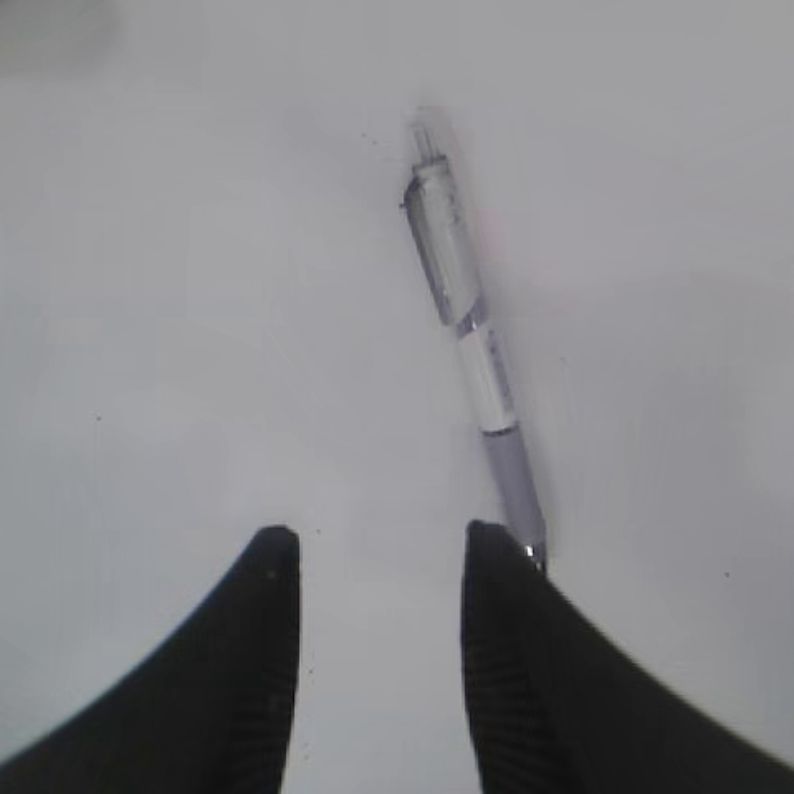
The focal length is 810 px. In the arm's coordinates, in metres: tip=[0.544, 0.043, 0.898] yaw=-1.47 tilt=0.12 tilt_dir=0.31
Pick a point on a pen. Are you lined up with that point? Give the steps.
Pen: pixel (475, 339)
Spot straight below the gripper: (387, 362)
Offset right in the image ≈ 0.026 m
Offset up in the image ≈ 0.009 m
Image right, in the arm's axes = (cos(yaw), sin(yaw)) = (cos(-1.47), sin(-1.47)) = (0.101, -0.995)
Image up, in the arm's axes = (-sin(yaw), cos(yaw)) = (0.995, 0.101)
Move = offset right * image right + offset up * image up = 0.026 * (0.101, -0.995) + 0.009 * (0.995, 0.101) = (0.012, -0.025) m
Target = tip + move = (0.544, 0.043) + (0.012, -0.025) = (0.556, 0.018) m
Distance to move = sqrt(0.012^2 + (-0.025)^2) = 0.028 m
Lined up (within 0.02 m)? 0.028 >= 0.02, so no
